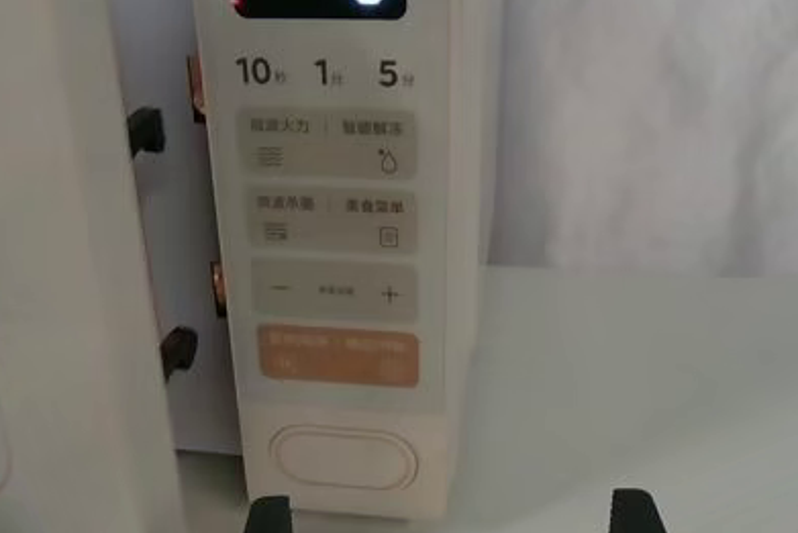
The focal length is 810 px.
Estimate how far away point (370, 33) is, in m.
0.240
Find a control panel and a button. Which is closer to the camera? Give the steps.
Control panel: pixel (345, 162), depth ~ 25.8 cm
Button: pixel (345, 458), depth ~ 30.8 cm
Comparison: 25.8 < 30.8
Closer to the camera: control panel
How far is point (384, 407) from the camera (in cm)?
29.6
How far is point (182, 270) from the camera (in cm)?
28.9
